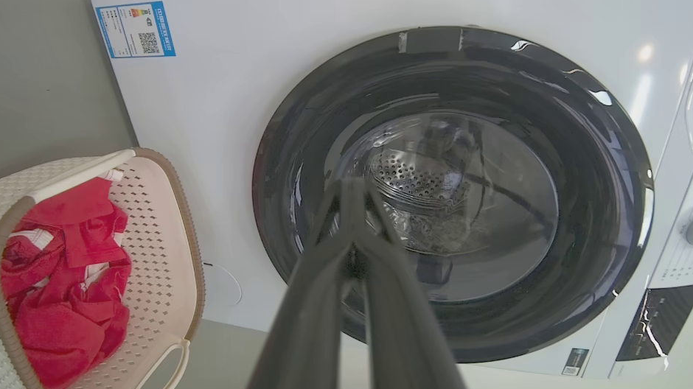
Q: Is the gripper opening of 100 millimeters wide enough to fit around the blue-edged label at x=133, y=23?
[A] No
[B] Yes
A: B
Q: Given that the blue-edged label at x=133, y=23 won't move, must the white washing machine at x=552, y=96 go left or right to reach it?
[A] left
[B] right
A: A
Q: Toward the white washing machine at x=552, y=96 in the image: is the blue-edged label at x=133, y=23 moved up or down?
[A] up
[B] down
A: B
